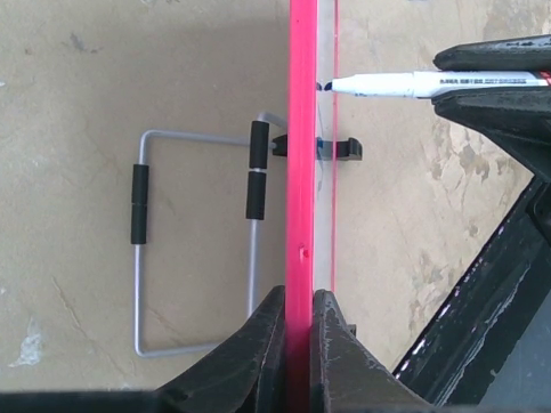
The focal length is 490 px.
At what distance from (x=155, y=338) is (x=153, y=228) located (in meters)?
0.08

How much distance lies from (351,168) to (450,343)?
0.21m

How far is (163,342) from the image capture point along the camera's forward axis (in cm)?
34.9

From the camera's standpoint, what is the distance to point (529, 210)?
52.0 centimetres

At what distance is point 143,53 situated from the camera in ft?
1.11

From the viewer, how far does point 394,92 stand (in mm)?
173

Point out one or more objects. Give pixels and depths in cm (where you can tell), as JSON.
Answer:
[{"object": "marker", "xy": [431, 83], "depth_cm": 16.8}, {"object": "wire stand", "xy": [139, 205]}]

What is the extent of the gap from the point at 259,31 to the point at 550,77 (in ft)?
0.84

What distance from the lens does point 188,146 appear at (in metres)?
0.35

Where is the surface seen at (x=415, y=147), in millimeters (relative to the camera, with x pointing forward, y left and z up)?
(448, -131, 55)

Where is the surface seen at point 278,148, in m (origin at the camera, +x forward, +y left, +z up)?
(0.381, -0.003, 0.044)

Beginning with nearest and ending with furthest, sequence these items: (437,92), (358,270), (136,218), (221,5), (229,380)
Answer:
(229,380) → (437,92) → (136,218) → (221,5) → (358,270)

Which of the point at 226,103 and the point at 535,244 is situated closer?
the point at 226,103

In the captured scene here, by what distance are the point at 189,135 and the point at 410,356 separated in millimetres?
285

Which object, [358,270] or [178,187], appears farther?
[358,270]

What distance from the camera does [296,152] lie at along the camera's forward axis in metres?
0.11

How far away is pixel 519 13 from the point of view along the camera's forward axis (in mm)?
512

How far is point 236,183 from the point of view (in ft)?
1.22
